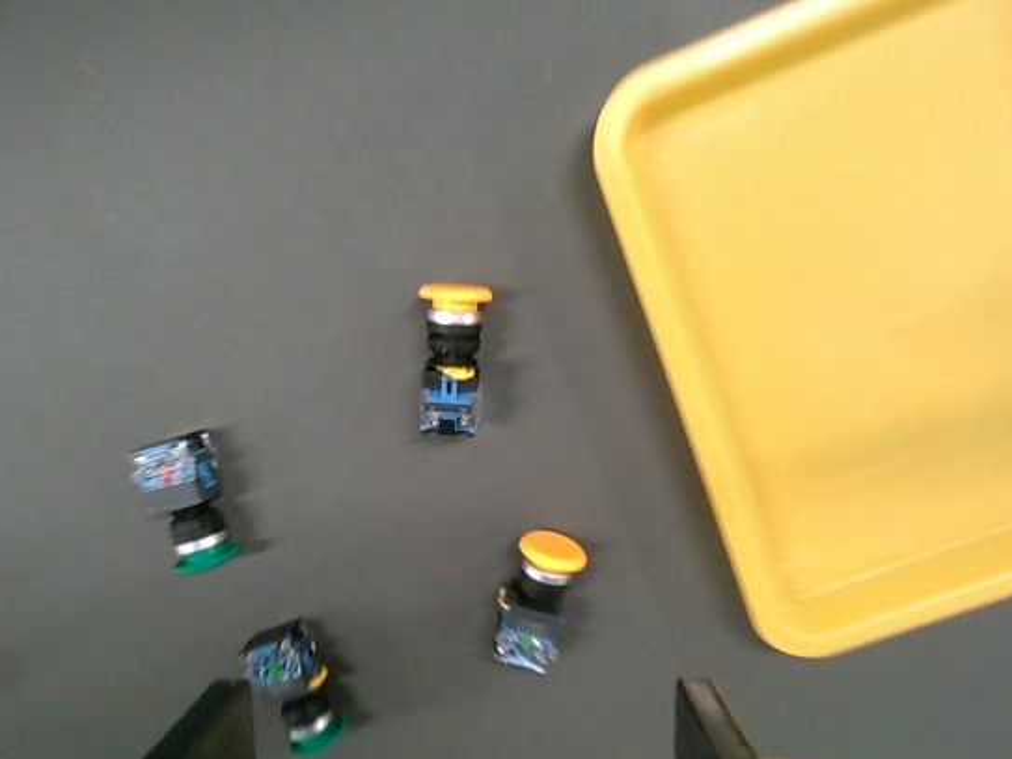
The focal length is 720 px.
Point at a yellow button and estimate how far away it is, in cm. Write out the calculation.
Location: (548, 551)
Endpoints: (518, 544), (585, 561)
Span in the image = sqrt((585 - 518)^2 + (561 - 544)^2) = 69 px
Actual span: about 4.0 cm
Depth = focal length * actual span / span in the image = 720 * 4.0 / 69 = 41.7 cm
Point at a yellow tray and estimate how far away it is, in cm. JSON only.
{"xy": [847, 181], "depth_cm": 37.3}
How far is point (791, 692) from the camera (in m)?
0.461
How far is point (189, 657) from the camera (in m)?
0.467
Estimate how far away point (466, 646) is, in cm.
45.9
